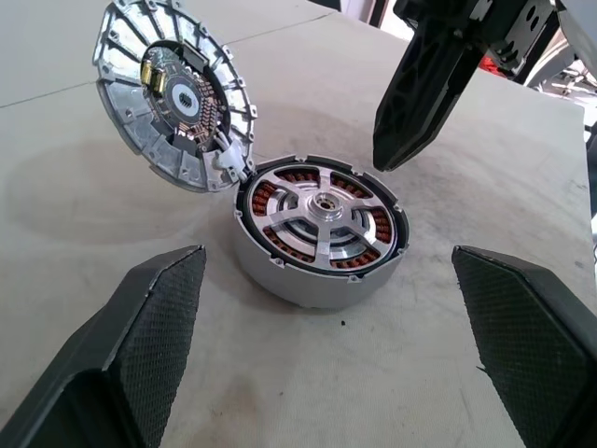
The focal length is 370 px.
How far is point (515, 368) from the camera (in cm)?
7.3
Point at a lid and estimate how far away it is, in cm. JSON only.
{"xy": [173, 92], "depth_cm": 17.0}
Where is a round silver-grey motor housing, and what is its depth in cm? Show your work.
Pixel: (322, 229)
Edge pixels: (235, 232), (408, 232)
Size in the image = 408 - 235 = 173 px
True size ~ 9.9 cm
Depth = focal length * true size / size in the image = 370 * 9.9 / 173 = 21.2 cm
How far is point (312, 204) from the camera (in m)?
0.205
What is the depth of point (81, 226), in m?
0.210
